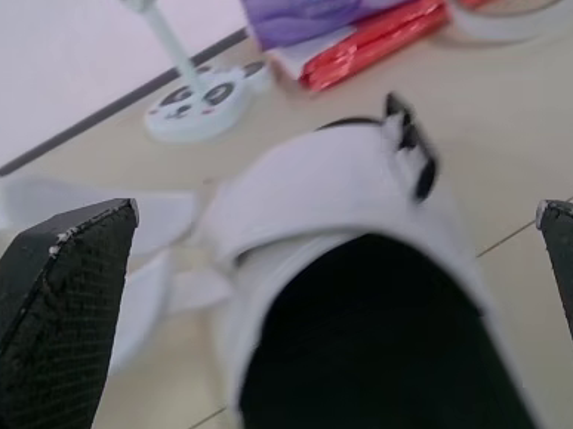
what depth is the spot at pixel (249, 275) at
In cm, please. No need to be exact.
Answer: 19 cm
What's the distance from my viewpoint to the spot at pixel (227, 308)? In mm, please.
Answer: 200 mm
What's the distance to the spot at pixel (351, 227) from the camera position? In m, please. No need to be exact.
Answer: 0.17 m
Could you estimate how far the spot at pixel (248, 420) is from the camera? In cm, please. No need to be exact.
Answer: 18 cm
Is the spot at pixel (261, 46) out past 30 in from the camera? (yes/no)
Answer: no
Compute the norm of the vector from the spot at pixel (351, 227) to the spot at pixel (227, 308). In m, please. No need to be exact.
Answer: 0.05 m
